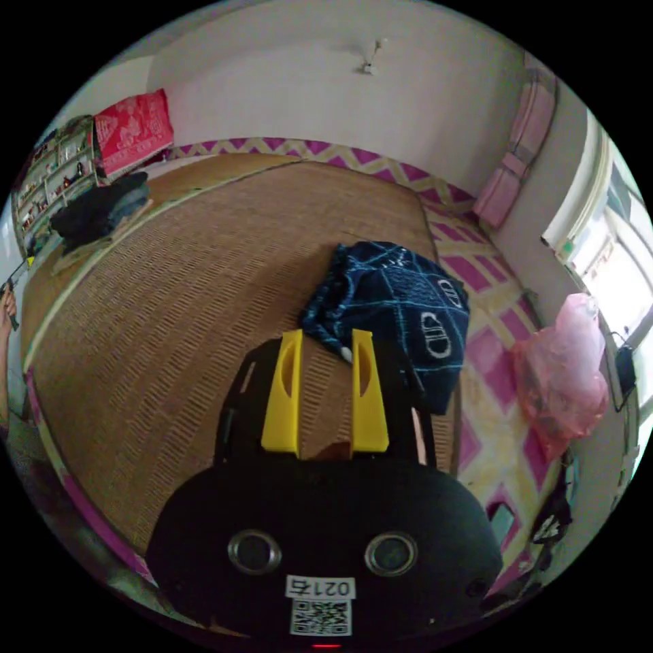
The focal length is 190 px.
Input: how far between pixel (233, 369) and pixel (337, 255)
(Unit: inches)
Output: 14.0
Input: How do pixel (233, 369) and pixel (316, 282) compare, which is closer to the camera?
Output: pixel (233, 369)
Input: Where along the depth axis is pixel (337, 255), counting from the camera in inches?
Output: 18.0
